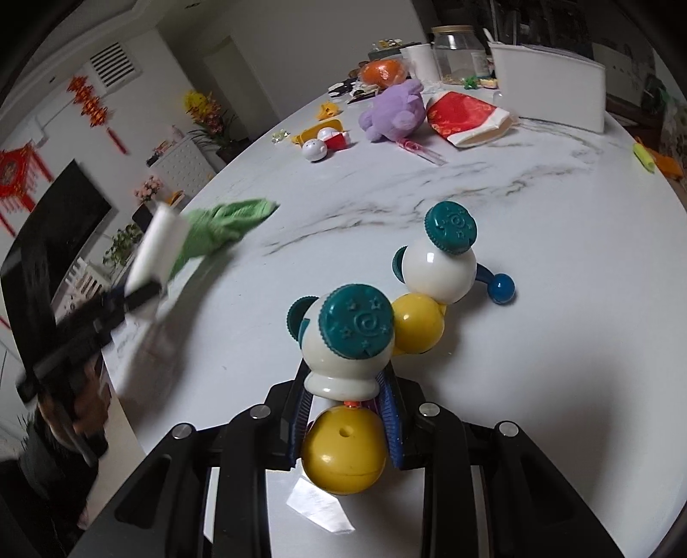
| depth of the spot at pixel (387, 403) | 8.1 cm. |
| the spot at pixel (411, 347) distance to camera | 10.4 cm. |
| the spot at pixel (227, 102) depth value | 296.7 cm. |
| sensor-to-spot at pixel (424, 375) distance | 11.8 cm. |
